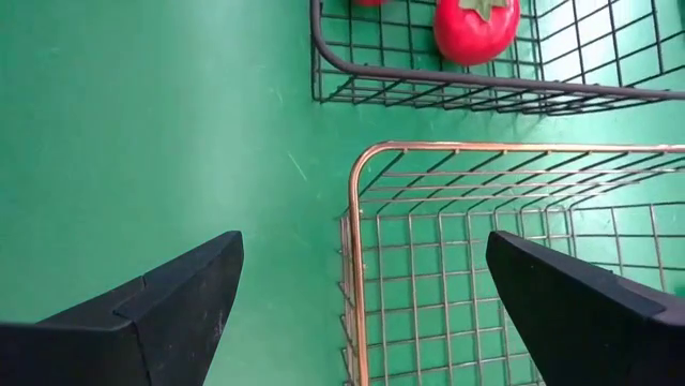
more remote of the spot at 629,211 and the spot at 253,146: the spot at 629,211
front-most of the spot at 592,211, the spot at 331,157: the spot at 331,157
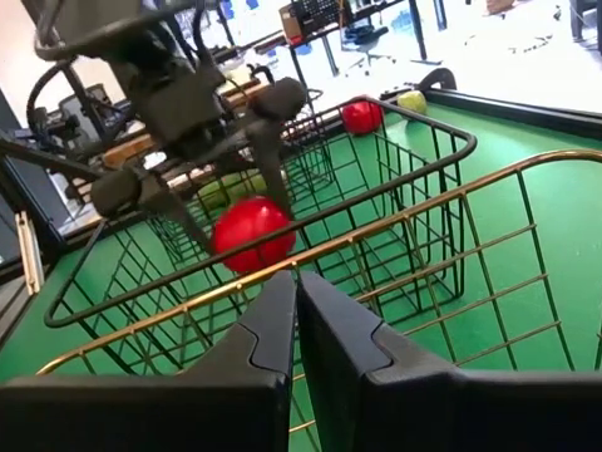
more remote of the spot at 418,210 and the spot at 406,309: the spot at 406,309
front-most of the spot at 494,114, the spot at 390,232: the spot at 390,232
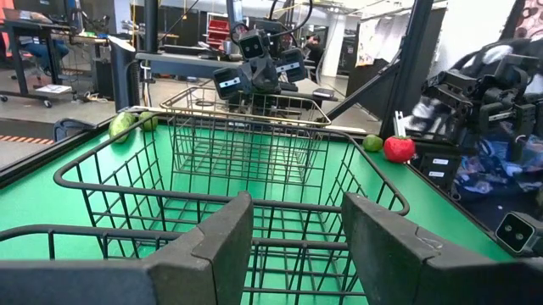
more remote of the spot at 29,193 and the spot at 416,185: the spot at 416,185
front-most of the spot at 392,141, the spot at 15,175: the spot at 15,175
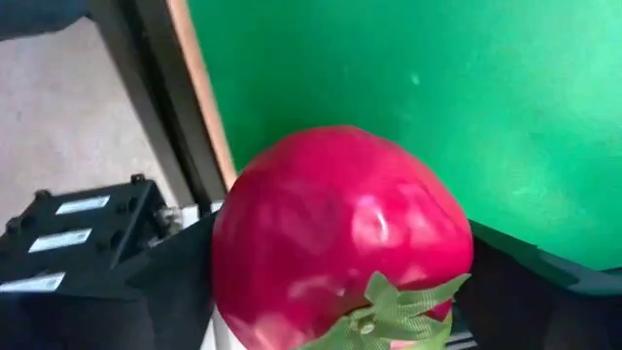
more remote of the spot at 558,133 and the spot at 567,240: the spot at 567,240
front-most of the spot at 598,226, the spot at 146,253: the spot at 146,253
